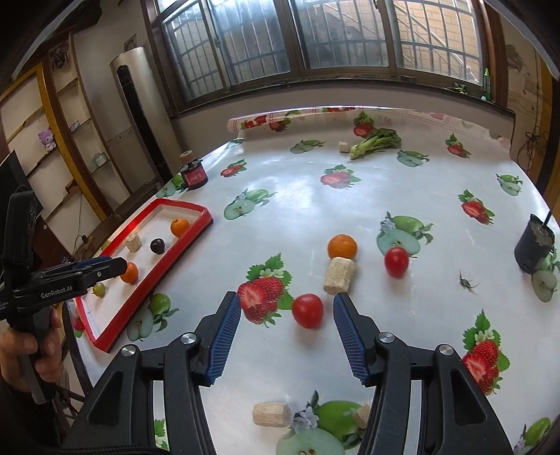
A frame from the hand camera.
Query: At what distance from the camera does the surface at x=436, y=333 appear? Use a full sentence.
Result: The image puts the surface at x=436, y=333 at a depth of 16.3 centimeters.
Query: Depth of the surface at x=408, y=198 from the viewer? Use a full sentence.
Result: From the lens, the surface at x=408, y=198 is about 30.8 centimeters away.
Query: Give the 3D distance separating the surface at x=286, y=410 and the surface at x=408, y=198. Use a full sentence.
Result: distance from the surface at x=286, y=410 to the surface at x=408, y=198 is roughly 33.7 centimeters
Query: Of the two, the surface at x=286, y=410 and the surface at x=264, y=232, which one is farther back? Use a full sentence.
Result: From the camera's viewpoint, the farther of the surface at x=286, y=410 and the surface at x=264, y=232 is the surface at x=264, y=232.
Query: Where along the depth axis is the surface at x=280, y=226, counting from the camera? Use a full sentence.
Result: The distance between the lens and the surface at x=280, y=226 is 31.9 centimeters.
